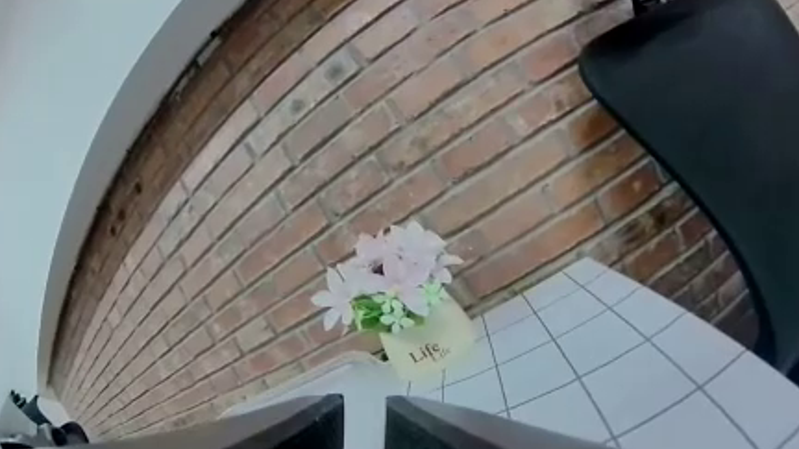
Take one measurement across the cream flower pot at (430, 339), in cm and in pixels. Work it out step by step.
Real size ≈ 11.6 cm
Opposite edges: (391, 362), (469, 320)
Size in the image = √((469 - 391)² + (362 - 320)²) = 89 px
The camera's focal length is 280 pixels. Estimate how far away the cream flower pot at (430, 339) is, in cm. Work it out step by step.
Distance from the camera = focal length × real size / size in the image = 280 × 11.6 / 89 = 36.5 cm
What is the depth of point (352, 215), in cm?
45.6
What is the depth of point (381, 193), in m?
0.435
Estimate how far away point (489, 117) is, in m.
0.363
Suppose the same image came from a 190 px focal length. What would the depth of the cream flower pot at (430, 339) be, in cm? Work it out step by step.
Distance from the camera = focal length × real size / size in the image = 190 × 11.6 / 89 = 24.8 cm
